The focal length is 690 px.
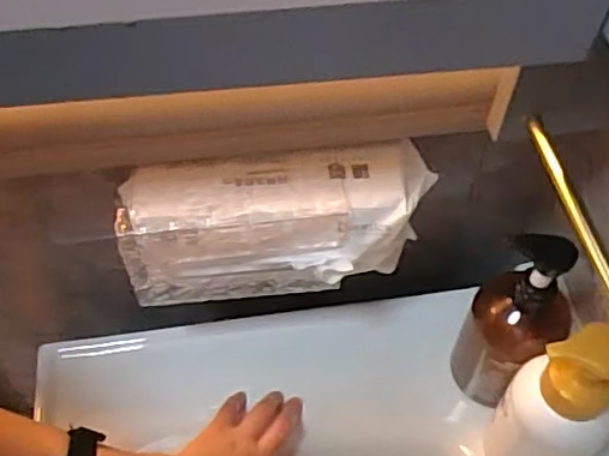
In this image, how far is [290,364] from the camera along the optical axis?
2.162 feet

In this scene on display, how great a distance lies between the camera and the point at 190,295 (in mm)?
562

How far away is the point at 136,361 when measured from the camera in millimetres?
653

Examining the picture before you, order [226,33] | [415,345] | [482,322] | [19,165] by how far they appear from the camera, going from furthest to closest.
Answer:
[415,345]
[482,322]
[19,165]
[226,33]

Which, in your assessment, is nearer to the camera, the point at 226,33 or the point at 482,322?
the point at 226,33

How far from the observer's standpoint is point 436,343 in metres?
0.663

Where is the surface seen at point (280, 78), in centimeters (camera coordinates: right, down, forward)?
(-1.3, -7.8, 35.8)

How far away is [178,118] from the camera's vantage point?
479mm

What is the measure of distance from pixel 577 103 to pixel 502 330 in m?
0.197

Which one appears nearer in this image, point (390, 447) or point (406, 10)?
point (406, 10)

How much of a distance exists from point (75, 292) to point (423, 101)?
0.418 meters

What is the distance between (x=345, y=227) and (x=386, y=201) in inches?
1.42

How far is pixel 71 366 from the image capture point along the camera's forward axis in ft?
2.130

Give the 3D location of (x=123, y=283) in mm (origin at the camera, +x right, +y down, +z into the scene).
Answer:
(-191, 59, 717)

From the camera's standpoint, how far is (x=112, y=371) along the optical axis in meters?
0.651

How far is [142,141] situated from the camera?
49.5 cm

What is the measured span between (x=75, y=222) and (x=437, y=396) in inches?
14.42

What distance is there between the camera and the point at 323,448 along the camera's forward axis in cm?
63.4

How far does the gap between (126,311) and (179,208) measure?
0.947 ft

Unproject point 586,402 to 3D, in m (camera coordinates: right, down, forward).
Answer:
(0.189, 0.117, 0.475)

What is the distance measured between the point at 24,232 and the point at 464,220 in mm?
419

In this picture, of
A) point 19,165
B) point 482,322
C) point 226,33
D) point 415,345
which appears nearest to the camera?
point 226,33

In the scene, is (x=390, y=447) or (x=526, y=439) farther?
(x=390, y=447)
